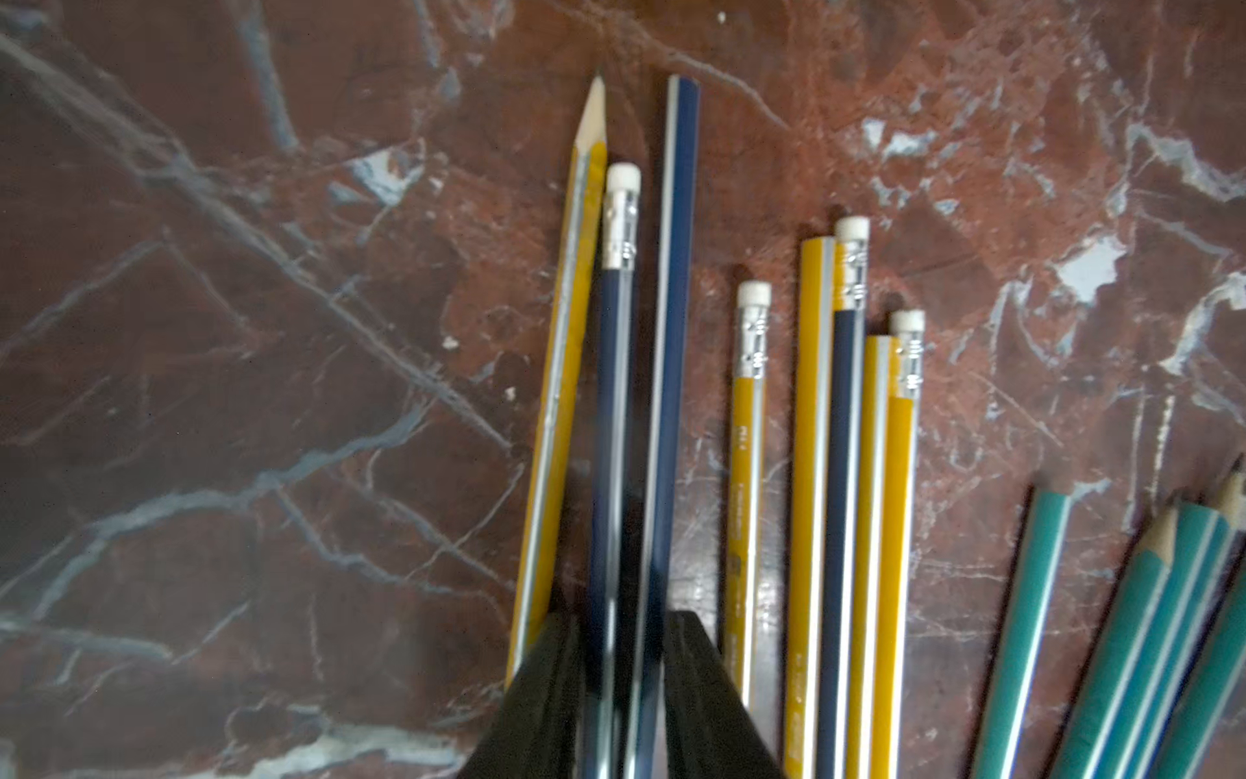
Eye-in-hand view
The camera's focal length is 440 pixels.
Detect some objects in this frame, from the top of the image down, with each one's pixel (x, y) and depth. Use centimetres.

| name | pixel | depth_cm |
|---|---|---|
| yellow pencil | [586, 182] | 9.0 |
| yellow pencil | [754, 297] | 9.4 |
| yellow pencil | [815, 304] | 9.7 |
| yellow pencil | [907, 328] | 10.2 |
| yellow pencil | [877, 356] | 10.1 |
| green pencil | [1041, 543] | 11.2 |
| green pencil | [1118, 648] | 11.9 |

